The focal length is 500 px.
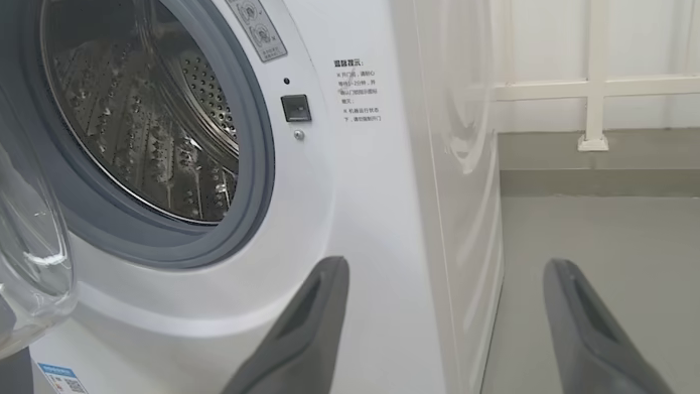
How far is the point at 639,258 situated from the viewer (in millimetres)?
874

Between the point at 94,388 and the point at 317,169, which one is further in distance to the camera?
the point at 94,388

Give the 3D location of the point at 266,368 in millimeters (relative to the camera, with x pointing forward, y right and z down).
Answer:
(79, -13, 27)

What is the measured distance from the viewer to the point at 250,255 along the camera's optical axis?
516 millimetres

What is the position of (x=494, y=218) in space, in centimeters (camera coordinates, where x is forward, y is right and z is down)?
(75.9, 22.5, 3.3)

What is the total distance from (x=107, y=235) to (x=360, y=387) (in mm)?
321

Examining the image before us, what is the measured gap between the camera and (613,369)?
2.71 inches

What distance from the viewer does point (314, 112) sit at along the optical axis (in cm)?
41.2

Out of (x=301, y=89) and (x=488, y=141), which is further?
(x=488, y=141)

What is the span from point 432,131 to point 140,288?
0.39 m

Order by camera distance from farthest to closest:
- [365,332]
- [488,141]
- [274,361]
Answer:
1. [488,141]
2. [365,332]
3. [274,361]

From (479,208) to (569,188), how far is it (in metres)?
0.61

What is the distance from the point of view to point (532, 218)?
108.5 cm

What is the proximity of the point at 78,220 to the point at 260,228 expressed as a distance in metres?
0.22

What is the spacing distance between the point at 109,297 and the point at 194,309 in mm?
115

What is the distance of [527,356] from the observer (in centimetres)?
71.9

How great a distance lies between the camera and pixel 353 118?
1.249 feet

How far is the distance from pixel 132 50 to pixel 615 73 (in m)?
1.03

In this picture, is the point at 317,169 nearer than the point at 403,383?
Yes

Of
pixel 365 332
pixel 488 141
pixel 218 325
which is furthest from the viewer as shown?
pixel 488 141

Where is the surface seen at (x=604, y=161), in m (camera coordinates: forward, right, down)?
(1.120, 0.608, -0.088)

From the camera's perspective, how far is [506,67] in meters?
1.22

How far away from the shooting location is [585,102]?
3.996 feet
